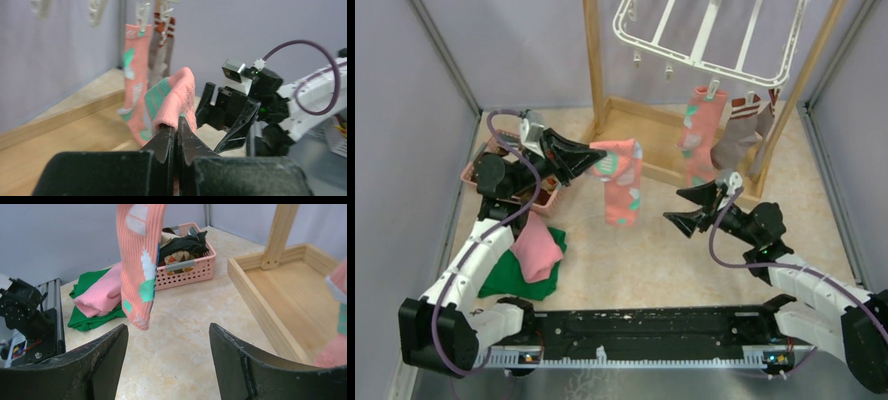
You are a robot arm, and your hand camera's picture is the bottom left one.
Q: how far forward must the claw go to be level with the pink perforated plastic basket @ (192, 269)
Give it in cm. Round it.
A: Around 31 cm to go.
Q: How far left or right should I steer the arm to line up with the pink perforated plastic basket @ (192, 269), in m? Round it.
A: Just about 0.06 m to the right.
